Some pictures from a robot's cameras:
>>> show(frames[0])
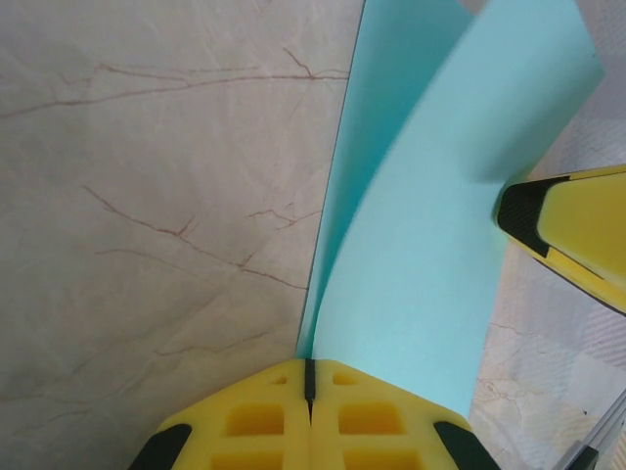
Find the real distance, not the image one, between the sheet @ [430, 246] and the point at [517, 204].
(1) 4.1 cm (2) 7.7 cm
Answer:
1
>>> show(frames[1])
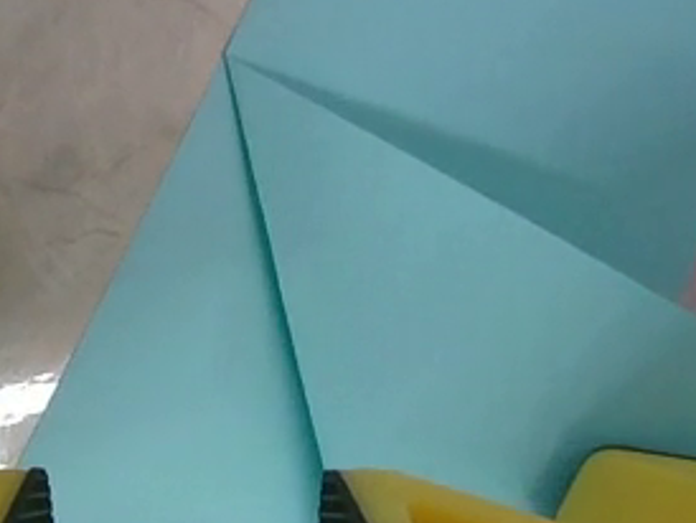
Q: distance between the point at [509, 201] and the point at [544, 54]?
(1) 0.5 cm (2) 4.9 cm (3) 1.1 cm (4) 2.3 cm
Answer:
4
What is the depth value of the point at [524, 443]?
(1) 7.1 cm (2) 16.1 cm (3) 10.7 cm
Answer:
2
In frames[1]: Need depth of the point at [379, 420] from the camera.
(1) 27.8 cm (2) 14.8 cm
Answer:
2
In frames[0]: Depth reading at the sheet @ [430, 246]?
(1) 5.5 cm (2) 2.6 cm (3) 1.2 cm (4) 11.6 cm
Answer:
4
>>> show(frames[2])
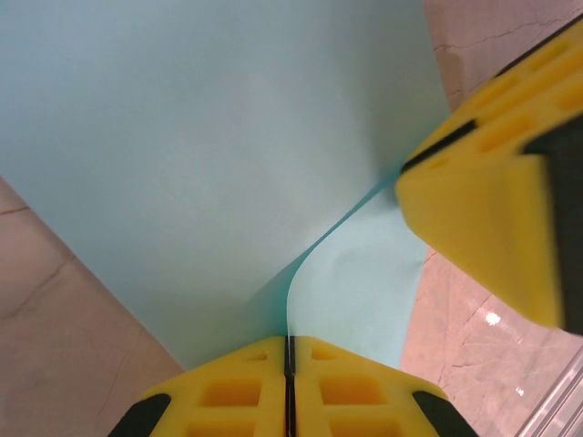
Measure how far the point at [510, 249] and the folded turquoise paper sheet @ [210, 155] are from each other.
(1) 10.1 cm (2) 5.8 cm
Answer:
2
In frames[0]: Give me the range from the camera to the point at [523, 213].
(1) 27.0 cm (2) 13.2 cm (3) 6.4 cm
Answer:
2
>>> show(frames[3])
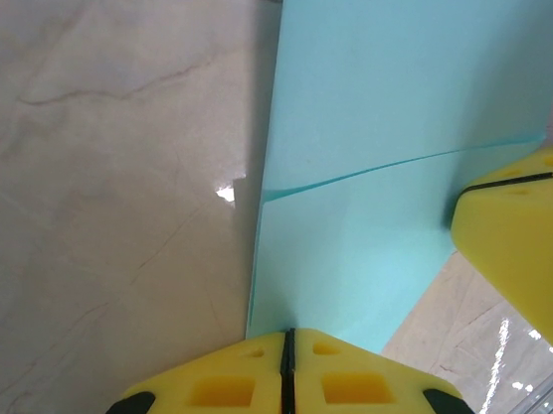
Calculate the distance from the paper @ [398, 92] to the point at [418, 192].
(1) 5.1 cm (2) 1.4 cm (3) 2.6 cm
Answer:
3
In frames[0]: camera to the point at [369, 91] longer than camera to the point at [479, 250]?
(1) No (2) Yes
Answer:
1
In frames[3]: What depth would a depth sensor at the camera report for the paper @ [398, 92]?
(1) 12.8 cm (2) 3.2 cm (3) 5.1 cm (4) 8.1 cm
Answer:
4
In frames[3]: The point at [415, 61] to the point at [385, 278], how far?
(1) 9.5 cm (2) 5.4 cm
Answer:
2
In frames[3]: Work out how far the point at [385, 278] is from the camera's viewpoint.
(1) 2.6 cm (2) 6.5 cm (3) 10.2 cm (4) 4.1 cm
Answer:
3
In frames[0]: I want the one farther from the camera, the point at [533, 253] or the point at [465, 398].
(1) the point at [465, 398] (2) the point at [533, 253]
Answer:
1
